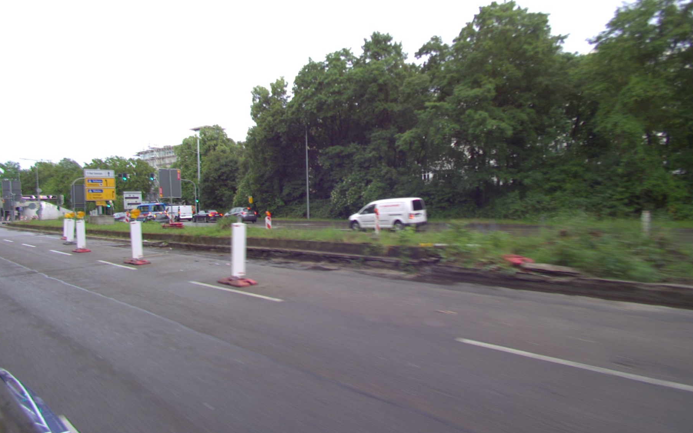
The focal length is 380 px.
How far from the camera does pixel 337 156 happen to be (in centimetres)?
4137

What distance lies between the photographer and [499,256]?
852 centimetres

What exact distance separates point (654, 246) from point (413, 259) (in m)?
4.78

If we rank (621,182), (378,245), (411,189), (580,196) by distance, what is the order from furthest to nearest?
1. (411,189)
2. (580,196)
3. (621,182)
4. (378,245)

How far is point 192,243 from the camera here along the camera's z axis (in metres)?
16.7

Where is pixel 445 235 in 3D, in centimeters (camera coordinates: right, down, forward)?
(282, 53, 1117)

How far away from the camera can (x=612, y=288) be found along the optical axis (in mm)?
6973

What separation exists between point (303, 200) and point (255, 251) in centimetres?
3240

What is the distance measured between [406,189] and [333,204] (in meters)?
7.30

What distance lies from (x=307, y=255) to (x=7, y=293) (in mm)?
7018

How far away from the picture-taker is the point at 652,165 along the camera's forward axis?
21691mm

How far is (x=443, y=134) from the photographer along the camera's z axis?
25597 millimetres

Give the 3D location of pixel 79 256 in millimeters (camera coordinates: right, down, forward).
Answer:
(-10191, 1477, 14352)

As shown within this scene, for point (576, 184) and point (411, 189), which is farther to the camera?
point (411, 189)

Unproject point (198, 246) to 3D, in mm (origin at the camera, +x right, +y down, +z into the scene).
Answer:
(-6300, 1224, 16188)

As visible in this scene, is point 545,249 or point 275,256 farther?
point 275,256

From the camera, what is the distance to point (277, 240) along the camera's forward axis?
13329 mm

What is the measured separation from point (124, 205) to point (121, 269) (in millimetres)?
72550

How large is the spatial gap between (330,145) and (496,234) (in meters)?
35.5

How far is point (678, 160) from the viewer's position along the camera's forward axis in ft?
73.7

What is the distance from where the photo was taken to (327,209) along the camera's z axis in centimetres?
4015

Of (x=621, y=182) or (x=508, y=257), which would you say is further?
(x=621, y=182)

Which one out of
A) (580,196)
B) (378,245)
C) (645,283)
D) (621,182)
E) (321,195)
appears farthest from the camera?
(321,195)
